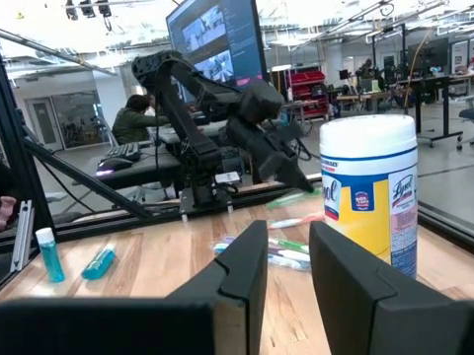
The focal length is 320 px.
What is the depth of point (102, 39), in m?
4.72
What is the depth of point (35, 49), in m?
4.50
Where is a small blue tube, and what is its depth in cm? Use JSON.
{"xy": [94, 271], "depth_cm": 53.3}
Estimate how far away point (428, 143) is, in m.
4.87
